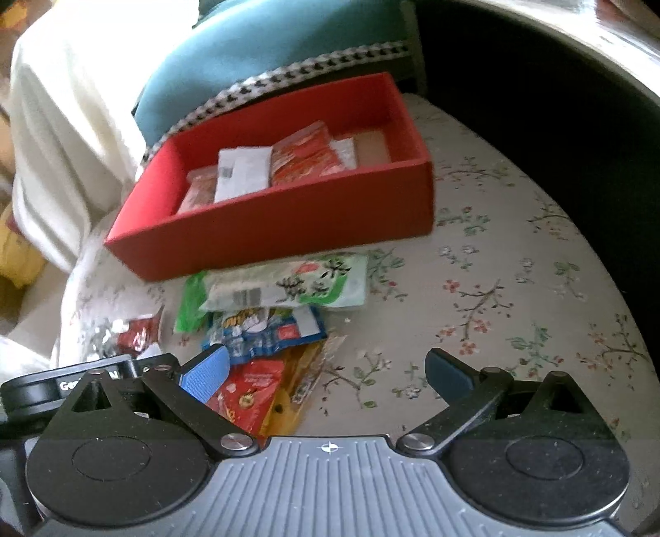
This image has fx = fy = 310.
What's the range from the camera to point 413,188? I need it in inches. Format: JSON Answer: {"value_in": 7.4}
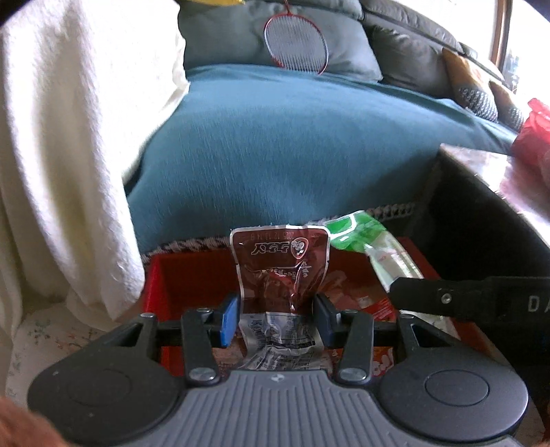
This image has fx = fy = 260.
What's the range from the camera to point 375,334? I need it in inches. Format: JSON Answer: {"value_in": 3.5}
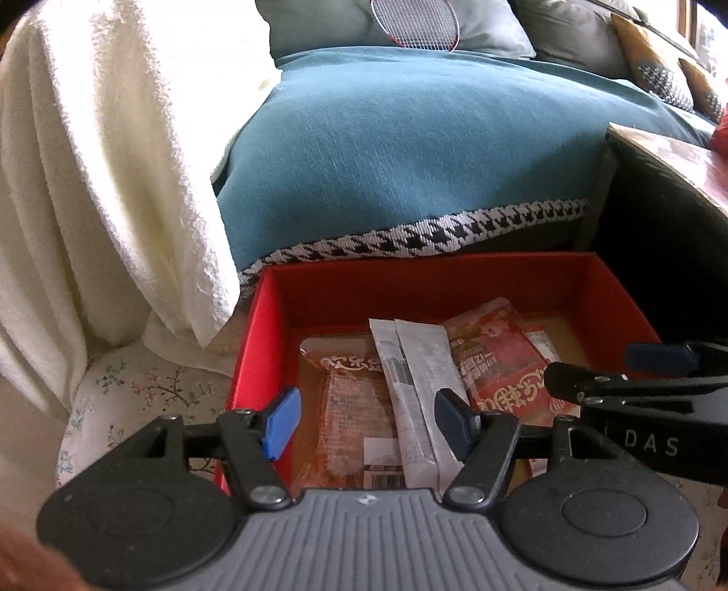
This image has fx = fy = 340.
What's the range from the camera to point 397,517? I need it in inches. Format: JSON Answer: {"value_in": 2.1}
